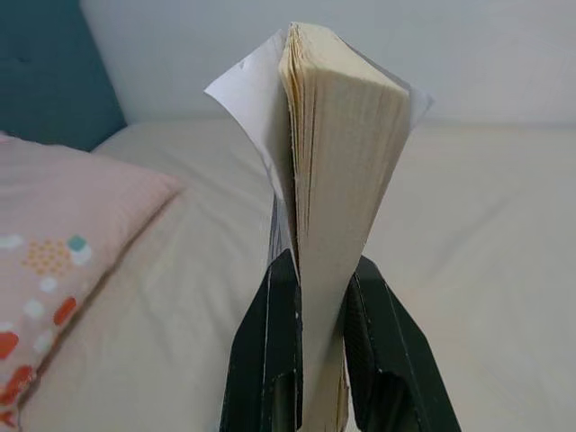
distance from camera to the spot at column 165, row 371, in centimetres? Answer in JSON. -> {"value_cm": 41.2}
Which is the more faraway one, the spot at column 265, row 47 or the spot at column 173, row 325? Answer in JSON. -> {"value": "spot at column 173, row 325"}
How far would I have to move to get from the spot at column 165, row 371 to the spot at column 445, row 260 in a straight line, in centimetres? Answer in JSON. -> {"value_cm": 38.0}
The spot at column 48, row 234 is it farther from camera than the spot at column 179, row 248? Answer in JSON. -> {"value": false}
Tell me how far into the scene the spot at column 445, row 260 sits, measured from the camera. Answer in centimetres. Answer in JSON. -> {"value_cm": 49.9}
In this photo, does the spot at column 163, row 291 lie less than 20 centimetres from the point the shot was taken from? Answer in JSON. -> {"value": false}
The spot at column 265, row 47 from the spot at column 179, row 248, distance, in centimetres? Answer in JSON. -> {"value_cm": 51.1}
